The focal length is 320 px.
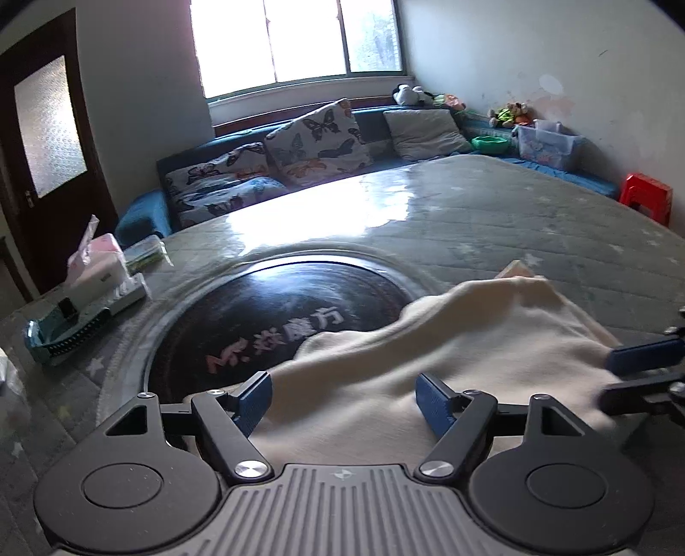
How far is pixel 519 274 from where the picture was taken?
232 mm

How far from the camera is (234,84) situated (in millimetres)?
2108

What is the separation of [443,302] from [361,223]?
21.5cm

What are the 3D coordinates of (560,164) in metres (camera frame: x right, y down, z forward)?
(1.349, -0.862, 1.521)

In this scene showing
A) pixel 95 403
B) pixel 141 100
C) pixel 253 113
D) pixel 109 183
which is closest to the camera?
pixel 95 403

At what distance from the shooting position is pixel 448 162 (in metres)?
0.604

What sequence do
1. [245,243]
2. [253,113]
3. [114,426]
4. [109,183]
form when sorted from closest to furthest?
1. [114,426]
2. [245,243]
3. [109,183]
4. [253,113]

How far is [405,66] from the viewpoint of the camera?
2.613 metres

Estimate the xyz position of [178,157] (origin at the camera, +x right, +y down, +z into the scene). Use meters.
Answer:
(-0.993, -0.857, 1.568)

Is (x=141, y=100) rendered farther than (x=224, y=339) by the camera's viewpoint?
Yes

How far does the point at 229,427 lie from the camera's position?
0.080m

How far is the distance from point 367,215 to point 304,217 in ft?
0.297

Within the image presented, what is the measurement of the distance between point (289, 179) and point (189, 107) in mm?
843

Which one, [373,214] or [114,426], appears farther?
[373,214]

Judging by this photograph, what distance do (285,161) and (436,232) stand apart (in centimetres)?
167.1

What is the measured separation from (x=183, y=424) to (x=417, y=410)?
4.42 inches

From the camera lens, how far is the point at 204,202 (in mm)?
1469

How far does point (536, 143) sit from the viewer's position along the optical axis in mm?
1605

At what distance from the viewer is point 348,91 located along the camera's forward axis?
7.993ft

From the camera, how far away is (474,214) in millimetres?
379

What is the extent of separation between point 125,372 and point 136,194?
1931 mm

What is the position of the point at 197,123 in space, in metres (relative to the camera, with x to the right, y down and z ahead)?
(-0.927, -1.121, 1.618)
